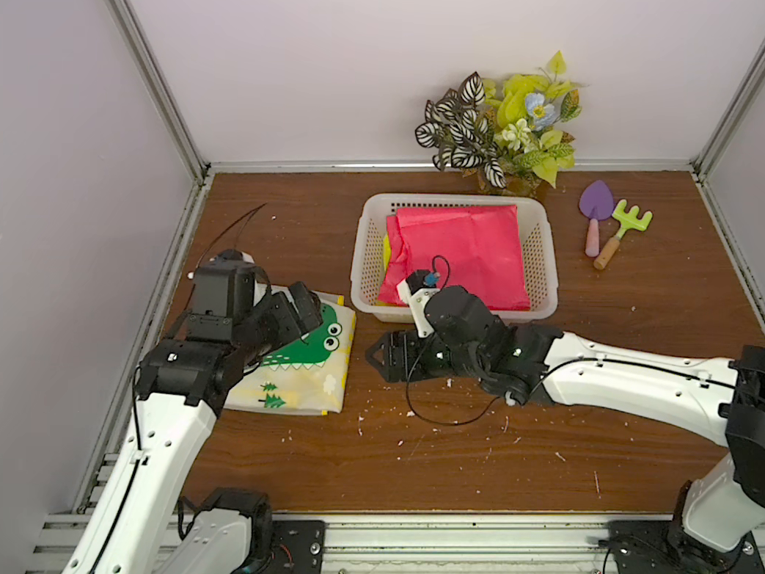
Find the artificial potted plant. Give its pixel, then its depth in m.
(512, 133), 0.960 m
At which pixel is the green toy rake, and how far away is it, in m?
(626, 218), 1.134 m
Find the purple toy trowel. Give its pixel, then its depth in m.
(596, 202), 1.159 m
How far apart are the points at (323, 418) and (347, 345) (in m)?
0.123
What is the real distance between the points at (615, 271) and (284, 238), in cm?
68.0
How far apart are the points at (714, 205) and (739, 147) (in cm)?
14.1
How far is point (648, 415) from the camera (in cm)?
51.1
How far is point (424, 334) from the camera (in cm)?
71.4
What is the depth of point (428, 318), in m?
0.621
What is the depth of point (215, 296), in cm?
56.5
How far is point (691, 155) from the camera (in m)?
1.245
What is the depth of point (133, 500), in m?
0.435
